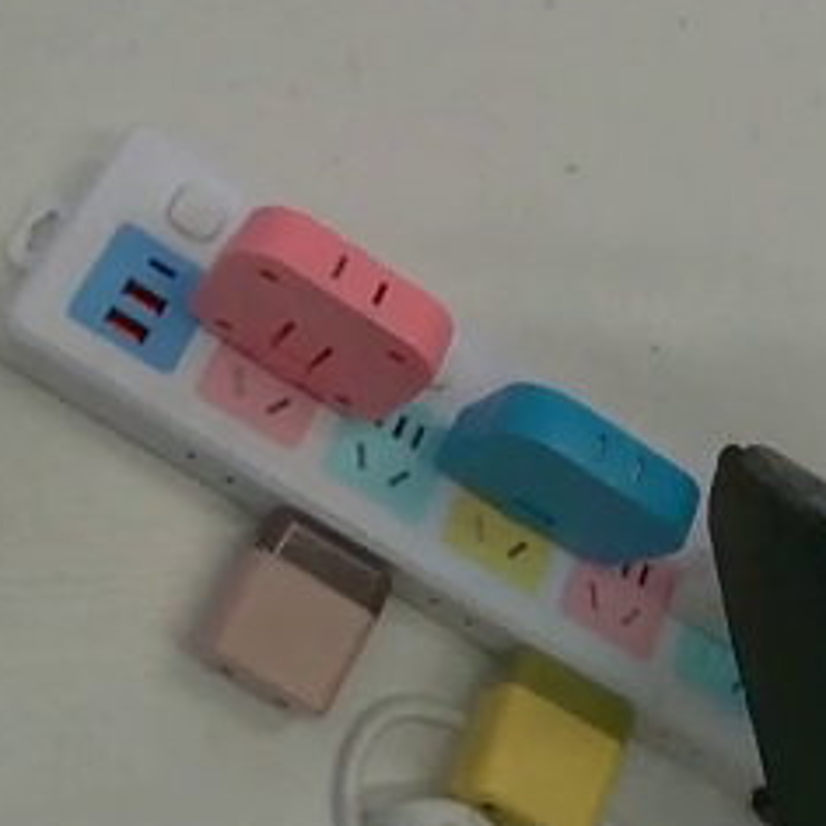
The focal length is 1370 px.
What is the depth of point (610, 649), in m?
0.41
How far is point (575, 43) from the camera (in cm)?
51.1
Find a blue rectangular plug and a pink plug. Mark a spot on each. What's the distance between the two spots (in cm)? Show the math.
Blue rectangular plug: pixel (526, 446), depth ≈ 36.2 cm
Pink plug: pixel (292, 295), depth ≈ 35.8 cm
Gap in the image plane ≈ 7.4 cm
Depth gap = 36.2 − 35.8 = 0.4 cm
Distance = √(gap in the image plane² + depth gap²) = √(7.4² + 0.4²) = 7.4 cm
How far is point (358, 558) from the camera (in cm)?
39.9
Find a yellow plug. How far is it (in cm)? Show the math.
Pixel: (544, 743)
Edge pixels: (469, 721), (613, 776)
Size in the image = √((613 − 469)² + (776 − 721)²) = 154 px
Actual size ≈ 4.5 cm
Distance from the camera = focal length × actual size ÷ size in the image = 1370 × 4.5 ÷ 154 = 40.0 cm
